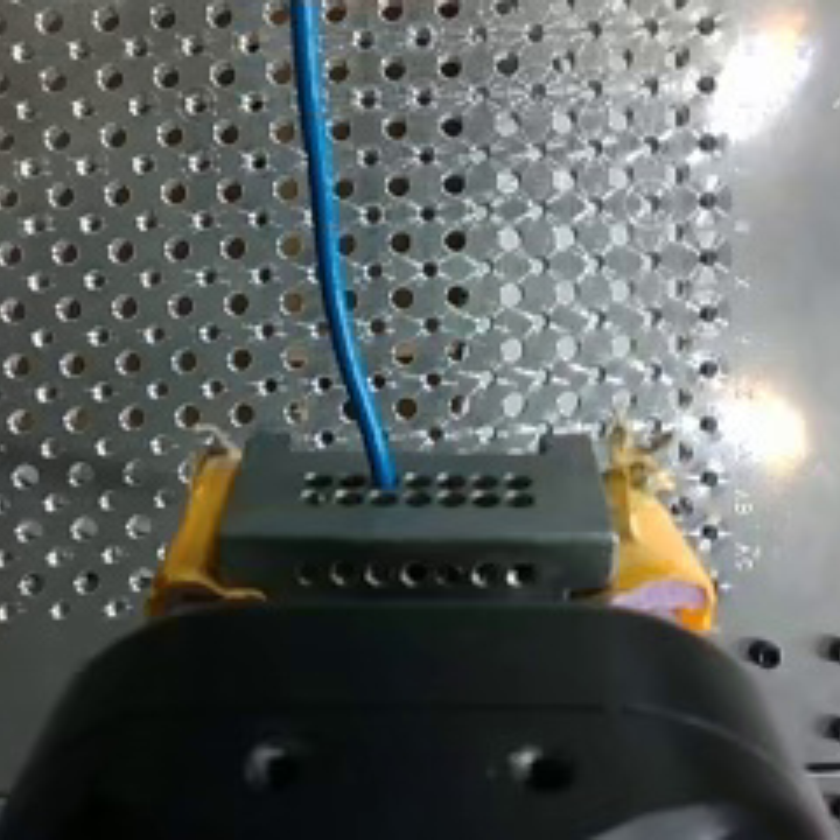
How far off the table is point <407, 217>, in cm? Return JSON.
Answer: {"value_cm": 0.0}
